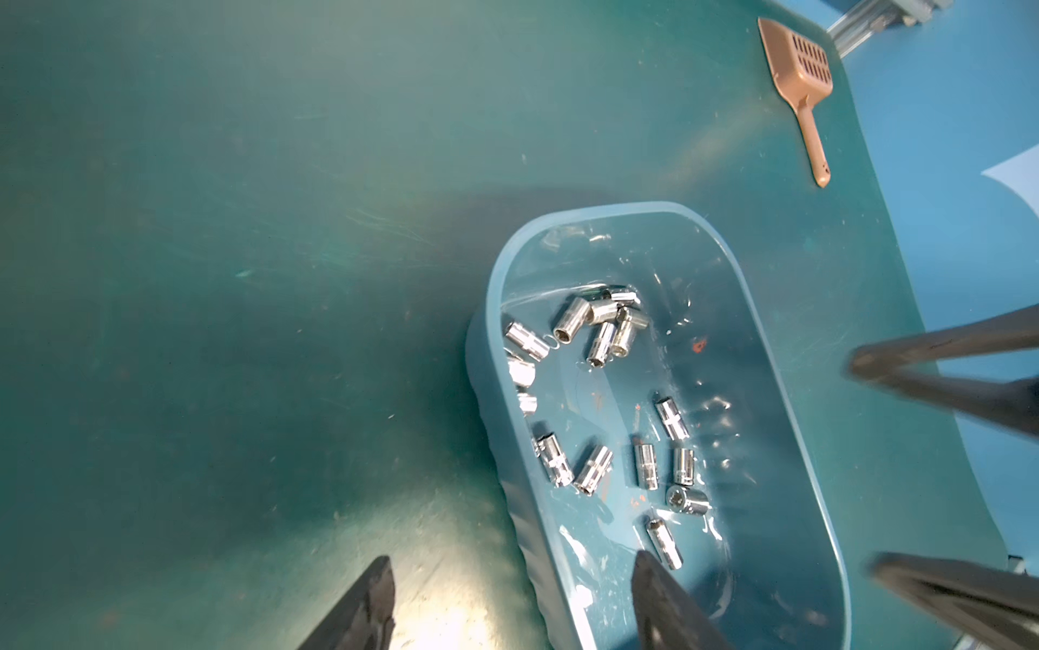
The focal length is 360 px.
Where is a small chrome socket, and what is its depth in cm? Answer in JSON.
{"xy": [575, 317], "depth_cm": 20.9}
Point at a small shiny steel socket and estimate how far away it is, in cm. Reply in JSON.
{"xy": [662, 538], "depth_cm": 20.8}
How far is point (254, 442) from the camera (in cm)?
14.3
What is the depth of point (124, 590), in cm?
12.1
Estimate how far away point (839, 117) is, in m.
0.469
